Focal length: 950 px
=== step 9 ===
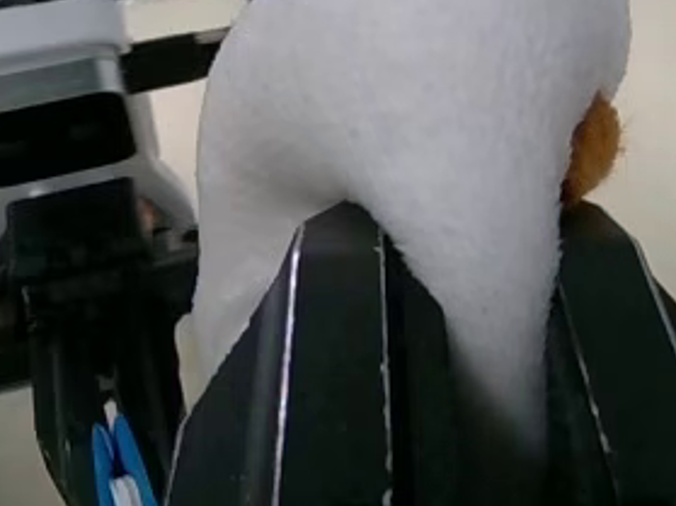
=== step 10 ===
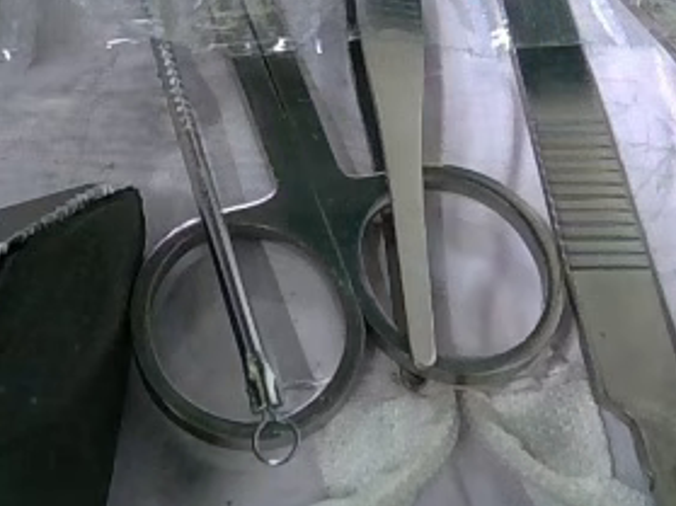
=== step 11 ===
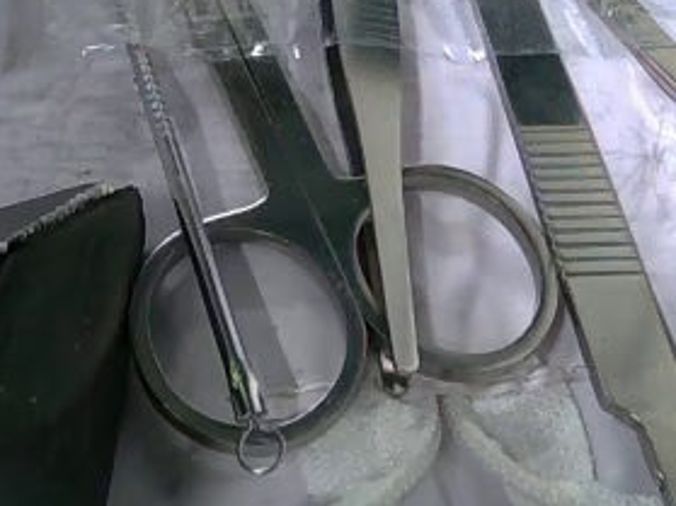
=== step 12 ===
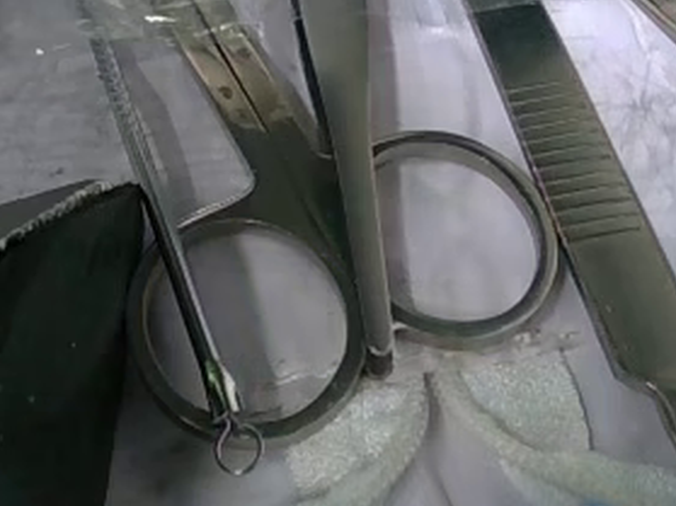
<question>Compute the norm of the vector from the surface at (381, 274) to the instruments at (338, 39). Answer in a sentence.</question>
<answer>I'd say 3.5 cm.</answer>
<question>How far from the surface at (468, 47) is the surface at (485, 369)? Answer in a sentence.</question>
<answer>They're about 4.8 cm apart.</answer>
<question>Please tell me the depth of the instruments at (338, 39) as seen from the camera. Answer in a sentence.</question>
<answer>Its depth is about 12.1 cm.</answer>
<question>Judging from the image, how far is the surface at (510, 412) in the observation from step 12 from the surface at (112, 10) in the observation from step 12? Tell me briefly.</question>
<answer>About 7.3 cm apart.</answer>
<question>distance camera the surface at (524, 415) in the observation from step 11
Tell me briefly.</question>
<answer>Close to 9.9 cm.</answer>
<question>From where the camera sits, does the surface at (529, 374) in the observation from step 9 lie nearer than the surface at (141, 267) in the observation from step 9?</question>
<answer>Yes.</answer>
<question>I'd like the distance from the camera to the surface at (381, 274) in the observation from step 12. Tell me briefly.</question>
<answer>Approximately 10.3 cm.</answer>
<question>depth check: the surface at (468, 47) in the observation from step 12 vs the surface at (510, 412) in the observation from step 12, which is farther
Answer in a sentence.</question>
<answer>The surface at (468, 47) in the observation from step 12, it's more distant.</answer>
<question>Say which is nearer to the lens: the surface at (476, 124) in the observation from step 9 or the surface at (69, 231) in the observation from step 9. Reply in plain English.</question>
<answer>The surface at (476, 124) in the observation from step 9, I think.</answer>
